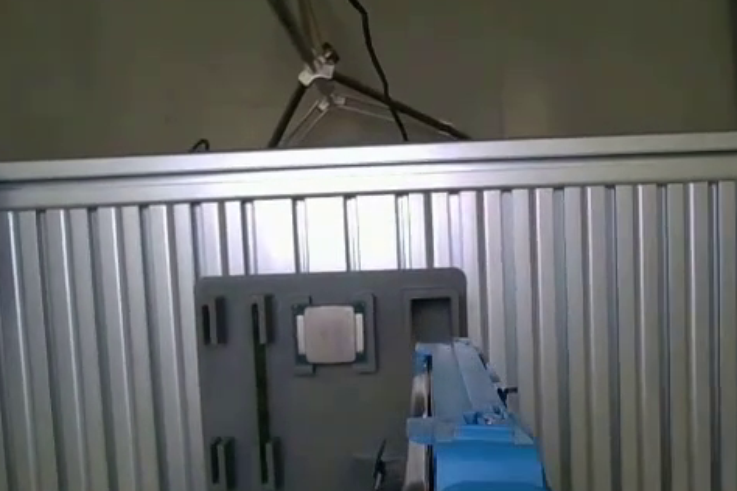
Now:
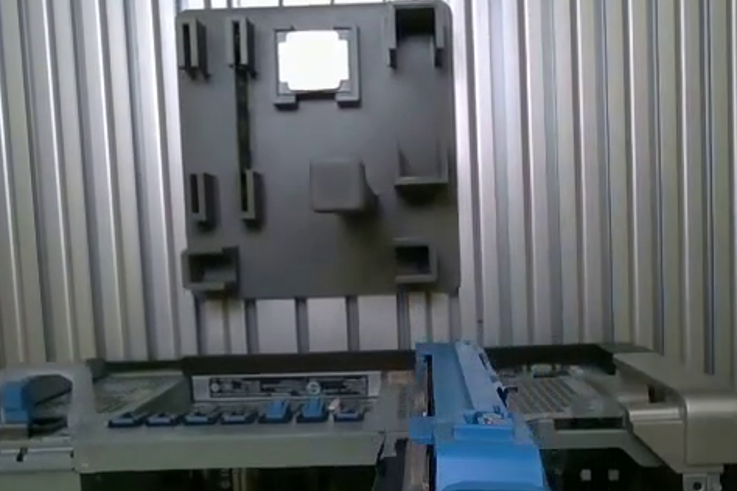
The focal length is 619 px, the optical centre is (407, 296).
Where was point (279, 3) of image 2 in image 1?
[295, 270]
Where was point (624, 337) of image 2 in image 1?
out of view
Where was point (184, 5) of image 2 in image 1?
[202, 271]
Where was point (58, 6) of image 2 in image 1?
[79, 271]
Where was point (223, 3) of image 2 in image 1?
[240, 270]
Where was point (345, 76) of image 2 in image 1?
[361, 348]
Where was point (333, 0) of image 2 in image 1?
[349, 267]
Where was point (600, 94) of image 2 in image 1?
[611, 355]
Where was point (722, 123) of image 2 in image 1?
[730, 382]
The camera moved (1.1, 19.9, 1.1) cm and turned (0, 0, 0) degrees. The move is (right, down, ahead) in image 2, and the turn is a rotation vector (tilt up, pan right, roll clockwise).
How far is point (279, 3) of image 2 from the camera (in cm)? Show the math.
Same point in image 1: (295, 270)
Lens distortion: small
Without the rotation = (295, 270) rotated by (0, 0, 0) degrees = (295, 270)
Shift in y = 270 - 3 = 267 px
Pixels from centre = 270 - 296 = -26 px
Depth = (focal length * move down - pixels from centre * move ahead) / shift = (619 * 19.9 - (-26) * 1.1) / 267 = (12318.1 - (-28.6)) / 267 = 12346.7 / 267 = 46.2 cm
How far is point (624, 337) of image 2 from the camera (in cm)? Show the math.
Same point in image 1: out of view, so can't triangulate
Depth by eye: about 47.2 cm
